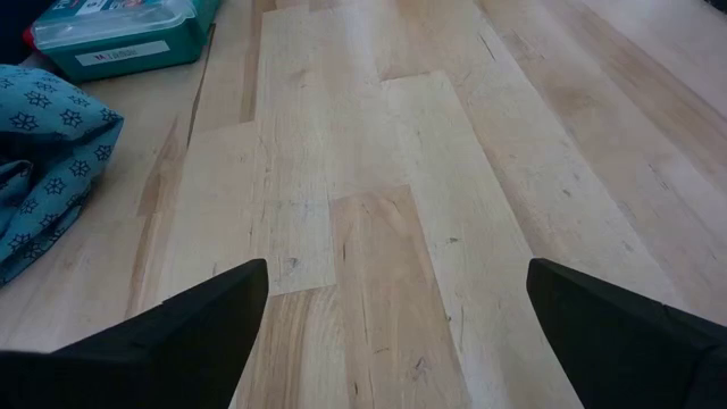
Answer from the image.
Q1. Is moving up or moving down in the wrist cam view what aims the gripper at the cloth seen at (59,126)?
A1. Should be up.

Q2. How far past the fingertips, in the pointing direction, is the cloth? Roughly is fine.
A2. The cloth: 10 centimetres.

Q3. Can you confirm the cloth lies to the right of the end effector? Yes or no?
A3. No

